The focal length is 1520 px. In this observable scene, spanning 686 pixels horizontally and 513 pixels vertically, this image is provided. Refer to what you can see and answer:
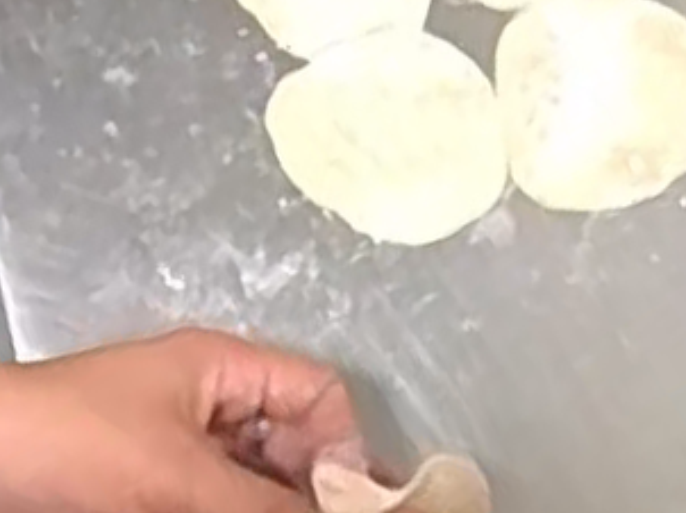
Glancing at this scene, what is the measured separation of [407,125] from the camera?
1.724 feet

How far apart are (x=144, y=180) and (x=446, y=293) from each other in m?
0.11

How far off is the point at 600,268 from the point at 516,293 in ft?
0.10

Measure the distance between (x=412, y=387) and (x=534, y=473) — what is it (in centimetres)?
4.7

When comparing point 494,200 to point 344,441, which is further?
point 494,200

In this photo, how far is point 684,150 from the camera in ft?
1.74

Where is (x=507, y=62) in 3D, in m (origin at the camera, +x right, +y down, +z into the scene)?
(0.058, -0.068, 0.534)

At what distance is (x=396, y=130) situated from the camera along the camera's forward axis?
52.5 cm

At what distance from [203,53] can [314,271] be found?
0.09 meters

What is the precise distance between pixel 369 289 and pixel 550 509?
0.300 ft

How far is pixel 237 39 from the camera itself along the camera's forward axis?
1.751 ft

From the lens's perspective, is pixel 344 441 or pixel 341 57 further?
pixel 341 57

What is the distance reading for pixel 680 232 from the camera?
20.58 inches

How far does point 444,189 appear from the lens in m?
0.52

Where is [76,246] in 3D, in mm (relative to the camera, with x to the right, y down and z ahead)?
(-90, -3, 508)

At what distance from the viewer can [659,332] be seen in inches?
20.25

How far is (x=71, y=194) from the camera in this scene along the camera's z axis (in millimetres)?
513

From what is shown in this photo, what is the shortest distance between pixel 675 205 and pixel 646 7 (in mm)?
75

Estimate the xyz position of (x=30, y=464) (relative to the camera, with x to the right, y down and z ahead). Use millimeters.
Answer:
(-81, 54, 394)

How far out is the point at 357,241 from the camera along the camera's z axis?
51.6 centimetres

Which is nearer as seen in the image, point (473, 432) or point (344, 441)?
point (344, 441)
